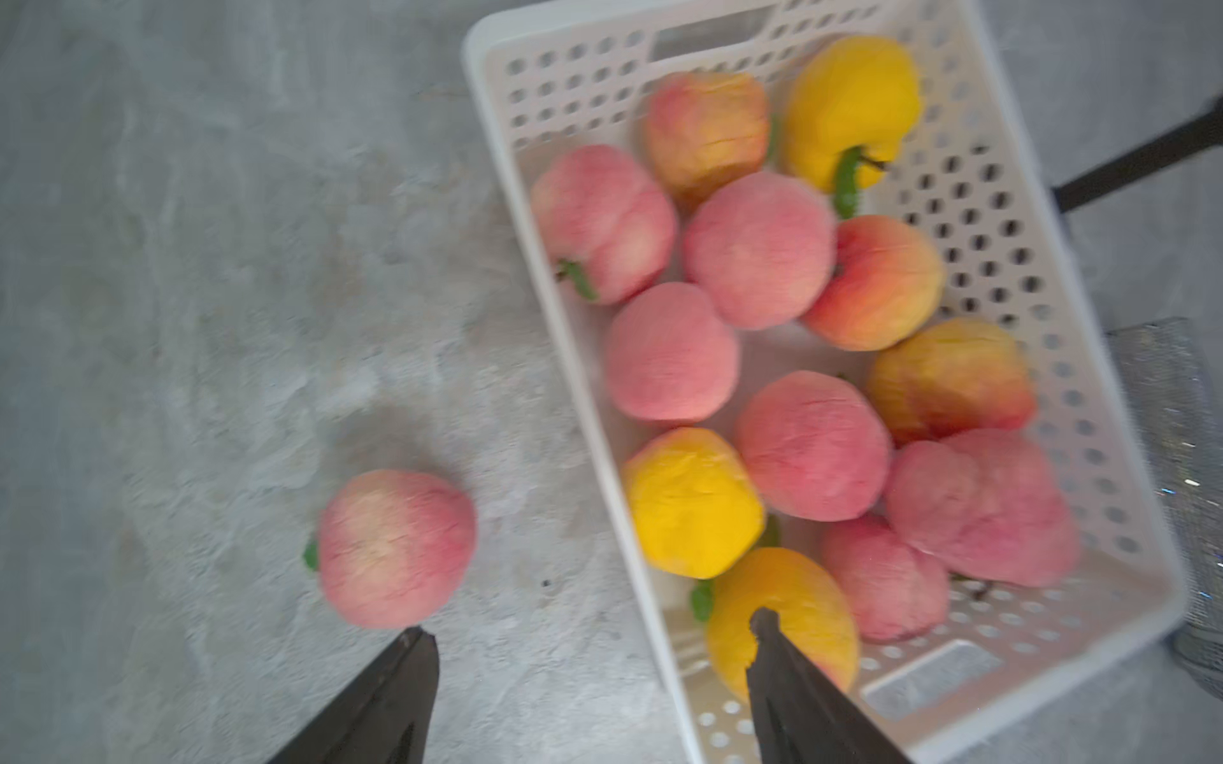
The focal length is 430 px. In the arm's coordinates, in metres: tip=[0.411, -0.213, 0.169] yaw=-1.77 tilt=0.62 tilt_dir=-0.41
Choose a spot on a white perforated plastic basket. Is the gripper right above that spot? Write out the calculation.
White perforated plastic basket: at (567, 62)
Going straight down, the gripper lands at: (557, 529)
Error right in the image: about -0.002 m
Error up in the image: about 0.213 m
Image right, in the arm's axes = (cos(yaw), sin(yaw)) = (cos(-1.77), sin(-1.77)) = (-0.198, -0.980)
Image up, in the arm's axes = (-sin(yaw), cos(yaw)) = (0.980, -0.198)
Move = error right * image right + error up * image up = -0.002 * (-0.198, -0.980) + 0.213 * (0.980, -0.198) = (0.209, -0.040) m
Target = tip + move = (0.411, -0.213) + (0.209, -0.040) = (0.620, -0.253) m
Length of the move = sqrt(0.209^2 + (-0.040)^2) = 0.213 m
Lined up (within 0.02 m)? 0.213 >= 0.02, so no
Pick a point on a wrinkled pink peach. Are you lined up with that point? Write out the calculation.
Wrinkled pink peach: at (397, 523)
Going straight down, the gripper lands at: (557, 529)
Error right in the image: about -0.071 m
Error up in the image: about 0.012 m
Image right, in the arm's axes = (cos(yaw), sin(yaw)) = (cos(-1.77), sin(-1.77)) = (-0.198, -0.980)
Image up, in the arm's axes = (-sin(yaw), cos(yaw)) = (0.980, -0.198)
Move = error right * image right + error up * image up = -0.071 * (-0.198, -0.980) + 0.012 * (0.980, -0.198) = (0.026, 0.067) m
Target = tip + move = (0.411, -0.213) + (0.026, 0.067) = (0.437, -0.146) m
Length of the move = sqrt(0.026^2 + 0.067^2) = 0.072 m
Lined up (within 0.02 m)? 0.072 >= 0.02, so no
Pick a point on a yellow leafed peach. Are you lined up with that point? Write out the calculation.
Yellow leafed peach: at (707, 120)
Going straight down, the gripper lands at: (557, 529)
Error right in the image: about 0.069 m
Error up in the image: about 0.197 m
Image right, in the arm's axes = (cos(yaw), sin(yaw)) = (cos(-1.77), sin(-1.77)) = (-0.198, -0.980)
Image up, in the arm's axes = (-sin(yaw), cos(yaw)) = (0.980, -0.198)
Move = error right * image right + error up * image up = 0.069 * (-0.198, -0.980) + 0.197 * (0.980, -0.198) = (0.179, -0.107) m
Target = tip + move = (0.411, -0.213) + (0.179, -0.107) = (0.590, -0.320) m
Length of the move = sqrt(0.179^2 + (-0.107)^2) = 0.209 m
Lined up (within 0.02 m)? 0.209 >= 0.02, so no
